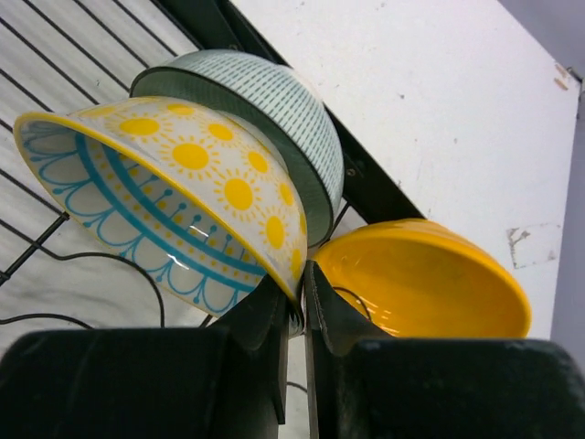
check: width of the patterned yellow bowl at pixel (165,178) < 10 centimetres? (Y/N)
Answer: Y
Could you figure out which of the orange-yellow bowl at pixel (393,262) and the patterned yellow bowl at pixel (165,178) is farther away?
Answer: the orange-yellow bowl
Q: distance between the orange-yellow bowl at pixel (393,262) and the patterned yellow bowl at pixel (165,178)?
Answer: 17.5 centimetres
